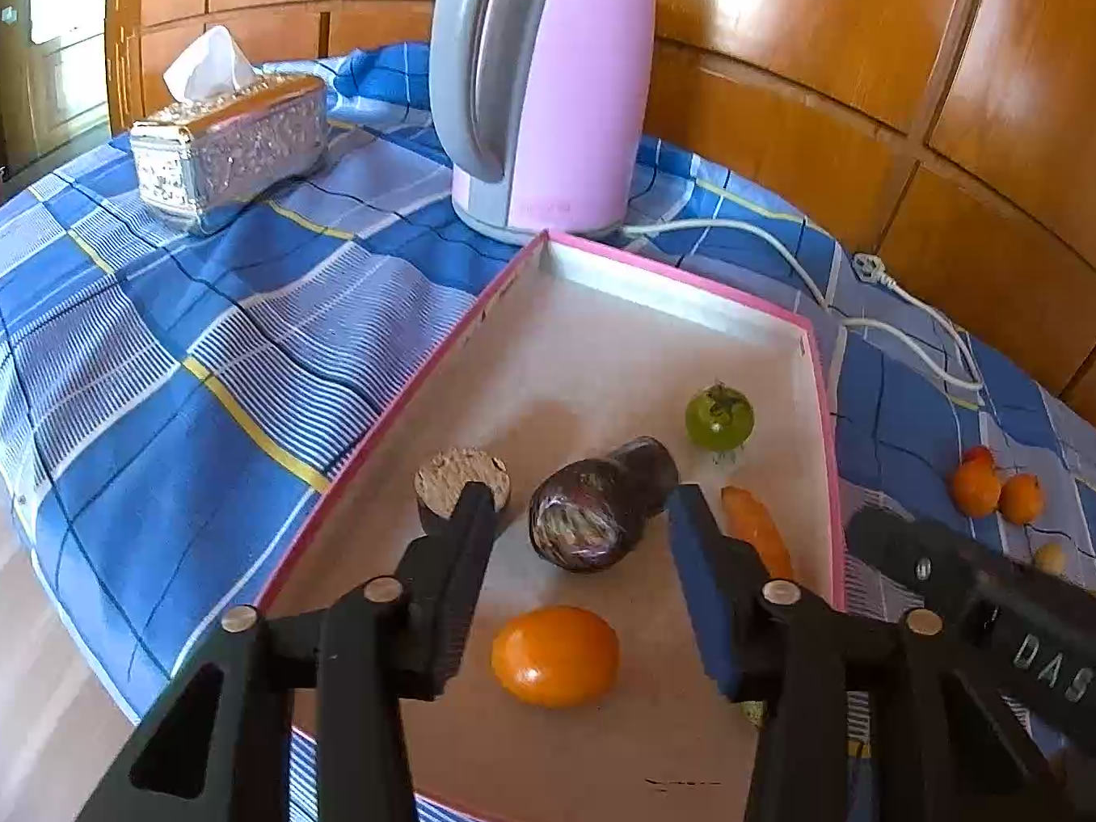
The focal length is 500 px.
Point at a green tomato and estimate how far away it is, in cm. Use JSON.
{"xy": [718, 417], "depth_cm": 21.7}
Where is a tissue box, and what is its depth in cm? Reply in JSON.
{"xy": [229, 148], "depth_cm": 29.1}
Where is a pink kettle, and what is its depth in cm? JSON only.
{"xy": [550, 75], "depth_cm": 27.2}
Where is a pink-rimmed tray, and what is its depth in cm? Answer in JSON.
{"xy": [390, 423], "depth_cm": 18.3}
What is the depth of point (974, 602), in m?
0.071
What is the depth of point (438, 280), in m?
0.305
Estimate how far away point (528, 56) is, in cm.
26.0
